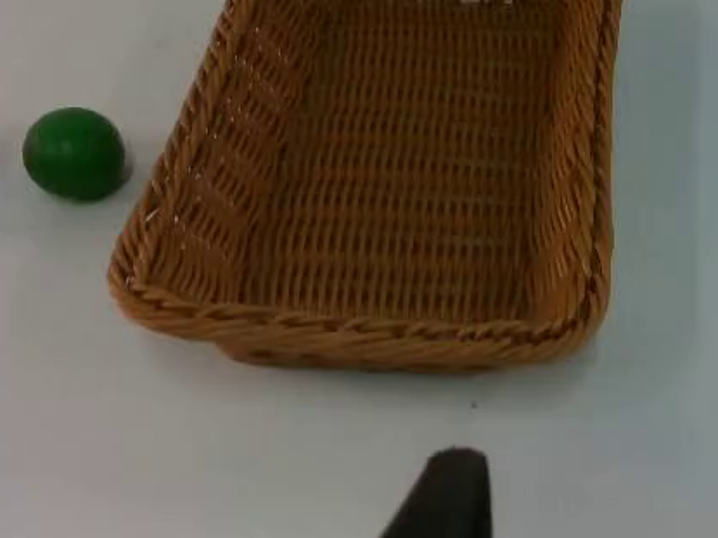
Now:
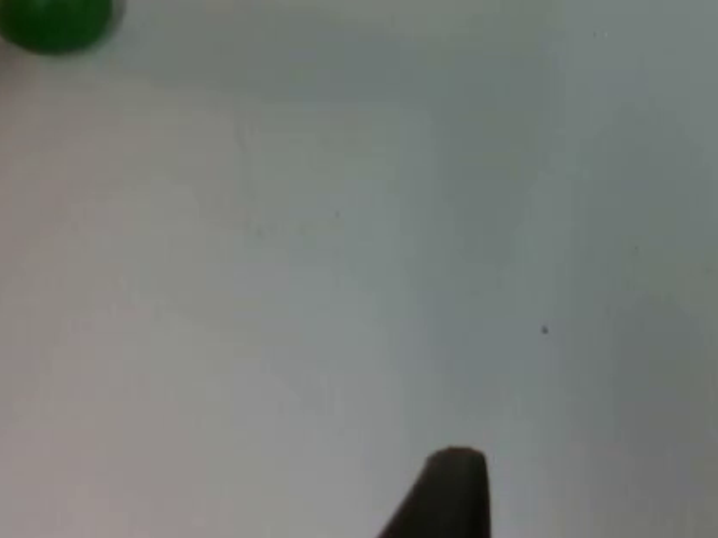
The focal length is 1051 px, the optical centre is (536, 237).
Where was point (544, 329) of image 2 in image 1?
[476, 407]
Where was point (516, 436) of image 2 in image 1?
hidden
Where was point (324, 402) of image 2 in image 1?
[281, 471]
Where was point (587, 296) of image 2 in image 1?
[513, 380]
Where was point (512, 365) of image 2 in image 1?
[449, 436]
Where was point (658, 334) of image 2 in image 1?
[575, 407]
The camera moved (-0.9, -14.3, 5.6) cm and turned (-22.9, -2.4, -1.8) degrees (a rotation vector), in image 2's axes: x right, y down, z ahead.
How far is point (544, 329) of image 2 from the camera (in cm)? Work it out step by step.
Match in image 1: (476, 407)
Lens distortion: small
Without the rotation = (476, 407) rotated by (22.9, 2.4, 1.8) degrees = (521, -21)
Disparity in y = -21 - 329 = -350 px
Pixels from centre = -21 - 237 = -258 px
Depth = (focal length × move down - pixels from centre × move ahead) / disparity = (1051 × (-14.3) - (-258) × 5.6) / (-350) = (-15029.3 - (-1444.8)) / (-350) = -13584.5 / (-350) = 38.8 cm
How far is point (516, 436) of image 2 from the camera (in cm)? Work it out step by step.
Match in image 1: hidden, so can't triangulate
Depth ≈ 37.7 cm
